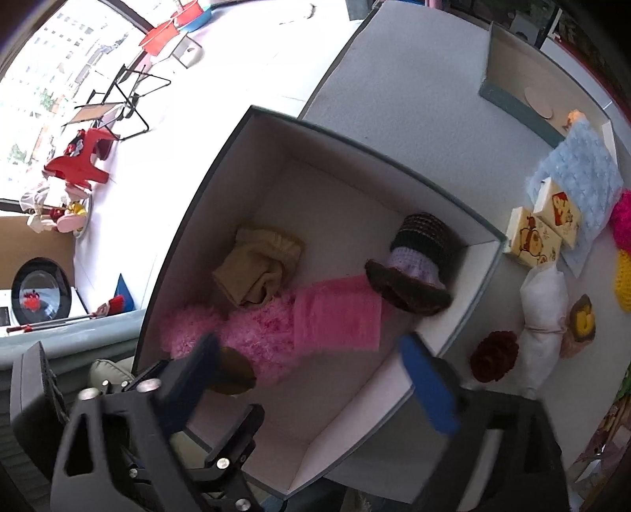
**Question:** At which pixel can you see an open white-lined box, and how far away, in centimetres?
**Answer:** x=221, y=158, 16 cm

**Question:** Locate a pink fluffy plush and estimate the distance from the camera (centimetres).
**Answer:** x=256, y=335, 19 cm

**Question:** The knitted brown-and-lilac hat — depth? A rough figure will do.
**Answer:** 16 cm

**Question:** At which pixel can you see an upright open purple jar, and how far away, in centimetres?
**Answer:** I don't see an upright open purple jar.

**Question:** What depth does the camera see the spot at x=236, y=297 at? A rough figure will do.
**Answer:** 20 cm

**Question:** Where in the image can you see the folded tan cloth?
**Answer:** x=256, y=268

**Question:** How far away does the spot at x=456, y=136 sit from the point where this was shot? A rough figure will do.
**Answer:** 20 cm

